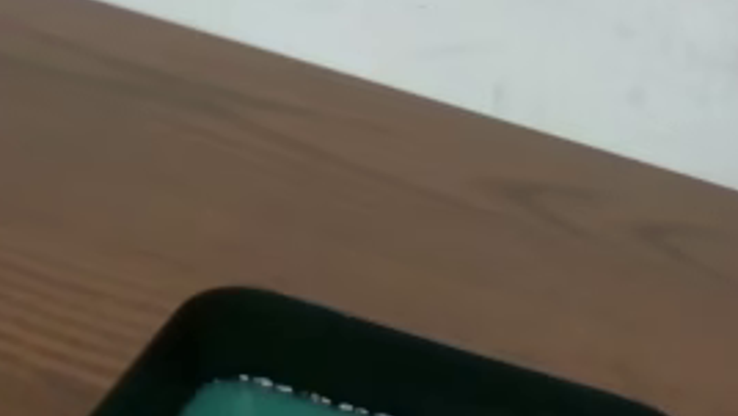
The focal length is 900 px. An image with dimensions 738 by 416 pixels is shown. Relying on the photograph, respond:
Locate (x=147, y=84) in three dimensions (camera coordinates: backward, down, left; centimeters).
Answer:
(-53.2, -6.9, 12.1)

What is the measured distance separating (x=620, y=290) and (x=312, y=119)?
0.20 m

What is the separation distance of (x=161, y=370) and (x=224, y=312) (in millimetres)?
29

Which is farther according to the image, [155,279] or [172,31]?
[172,31]

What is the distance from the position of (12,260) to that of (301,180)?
144 mm

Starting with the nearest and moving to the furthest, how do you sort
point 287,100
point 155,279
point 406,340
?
point 406,340
point 155,279
point 287,100

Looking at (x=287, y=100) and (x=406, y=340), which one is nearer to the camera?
(x=406, y=340)

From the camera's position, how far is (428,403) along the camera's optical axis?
312 millimetres

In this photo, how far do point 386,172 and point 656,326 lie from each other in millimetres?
167

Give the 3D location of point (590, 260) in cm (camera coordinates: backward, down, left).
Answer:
(-45.6, 2.7, -11.6)

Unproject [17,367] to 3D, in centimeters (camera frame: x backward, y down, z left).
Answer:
(-32.7, 5.6, 11.9)

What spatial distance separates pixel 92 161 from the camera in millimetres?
453

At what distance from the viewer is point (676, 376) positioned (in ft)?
1.26

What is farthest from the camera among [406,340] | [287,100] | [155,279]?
[287,100]

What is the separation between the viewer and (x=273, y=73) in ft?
1.88

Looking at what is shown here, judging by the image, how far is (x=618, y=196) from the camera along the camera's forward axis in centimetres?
52.1

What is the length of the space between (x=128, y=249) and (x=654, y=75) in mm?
352

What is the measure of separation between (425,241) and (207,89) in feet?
0.57

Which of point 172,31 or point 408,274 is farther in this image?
point 172,31

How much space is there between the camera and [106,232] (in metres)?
0.40

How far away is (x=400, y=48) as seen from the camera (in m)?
0.61

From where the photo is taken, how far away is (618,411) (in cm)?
29.3

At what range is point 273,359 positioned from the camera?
1.048ft
